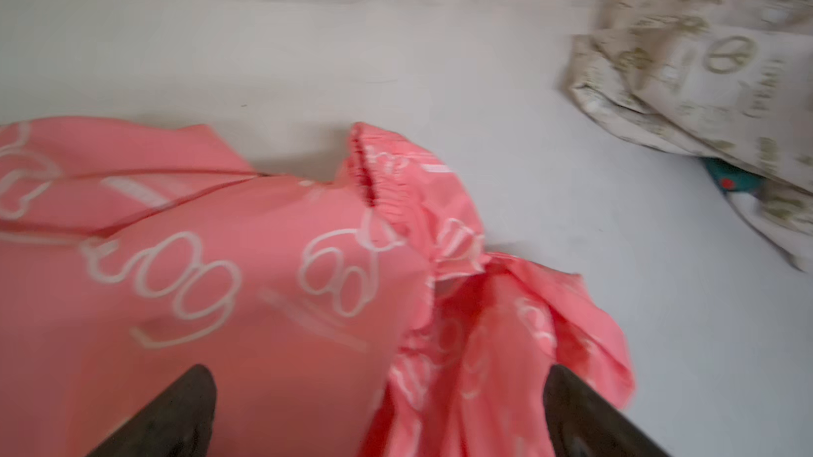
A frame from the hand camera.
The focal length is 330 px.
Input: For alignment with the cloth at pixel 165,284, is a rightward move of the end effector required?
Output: Nope
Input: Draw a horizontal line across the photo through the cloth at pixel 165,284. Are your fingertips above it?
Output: Nope
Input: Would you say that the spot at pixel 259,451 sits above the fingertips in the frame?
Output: Nope
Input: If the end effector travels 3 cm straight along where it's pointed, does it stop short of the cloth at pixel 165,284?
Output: Yep
